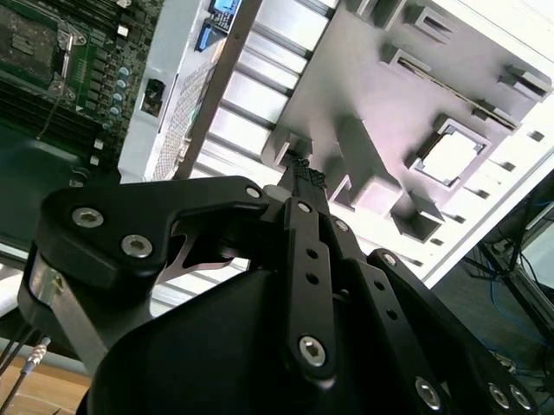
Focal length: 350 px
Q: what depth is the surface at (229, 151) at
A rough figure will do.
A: 0.38 meters
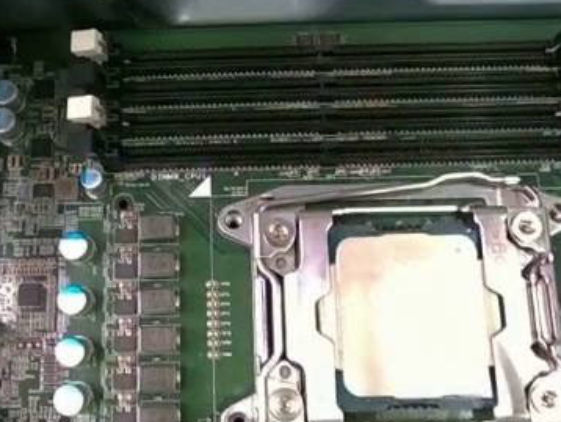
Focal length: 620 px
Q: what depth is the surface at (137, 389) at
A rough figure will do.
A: 0.17 meters
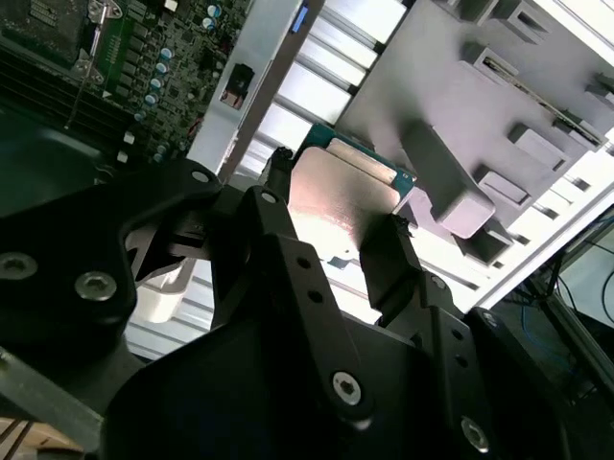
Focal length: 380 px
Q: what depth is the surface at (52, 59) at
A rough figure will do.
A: 0.30 meters
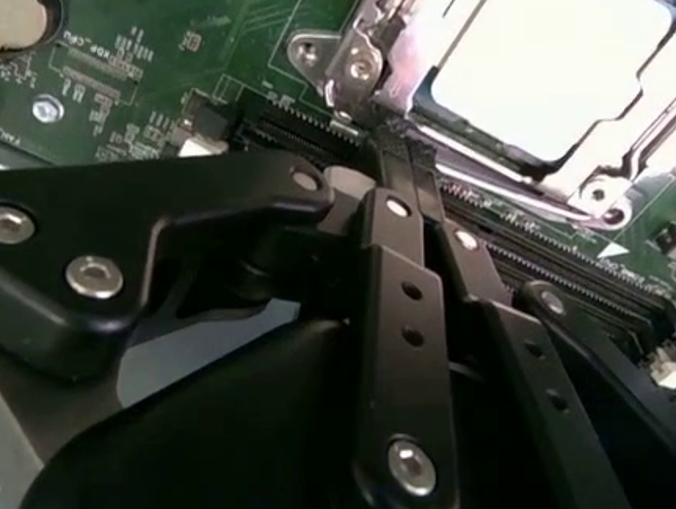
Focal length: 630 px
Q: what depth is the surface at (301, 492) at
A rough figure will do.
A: 0.07 meters
